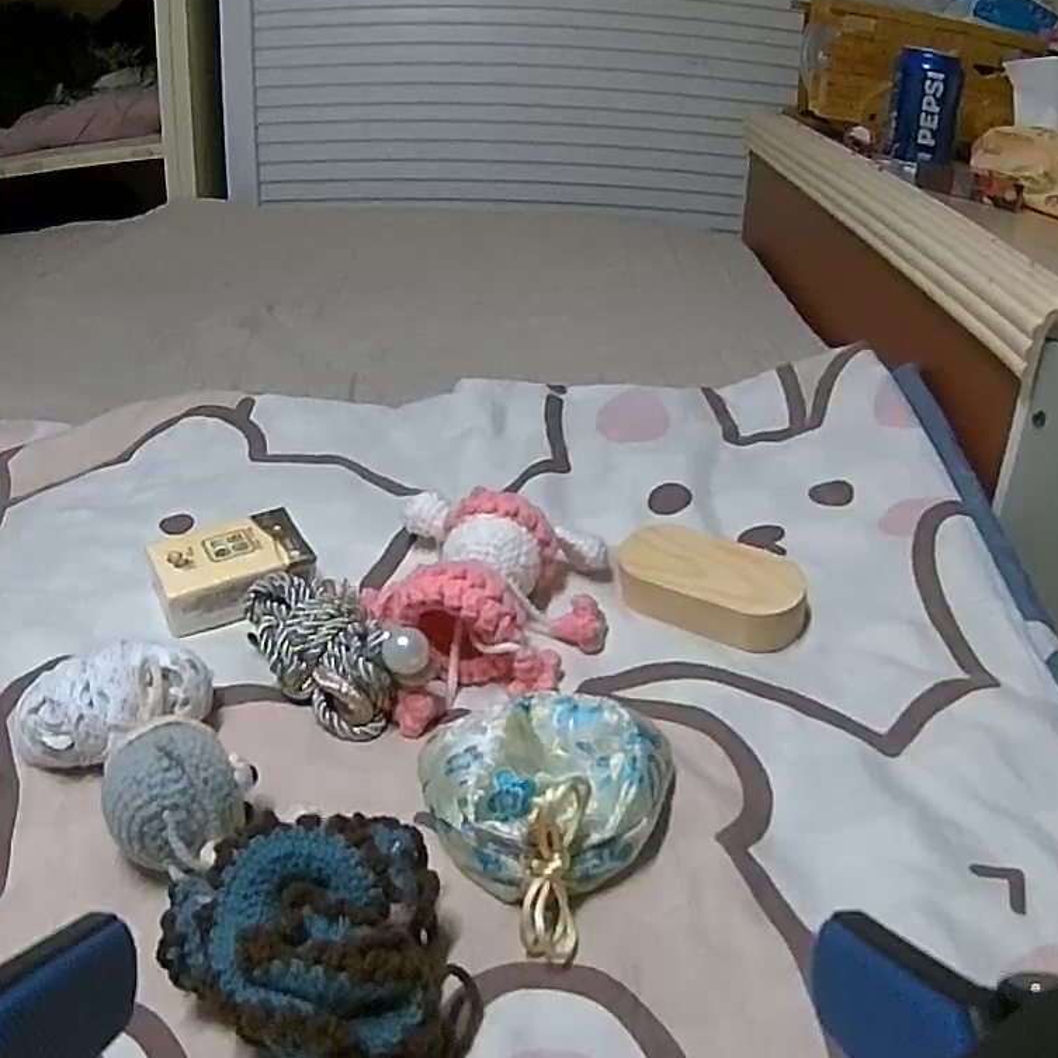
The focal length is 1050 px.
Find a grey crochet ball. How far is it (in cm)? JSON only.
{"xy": [176, 793], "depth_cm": 33.3}
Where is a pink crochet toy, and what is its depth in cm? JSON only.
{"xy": [472, 603], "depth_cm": 41.0}
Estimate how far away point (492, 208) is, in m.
1.120
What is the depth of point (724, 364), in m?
0.722
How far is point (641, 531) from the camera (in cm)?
48.8
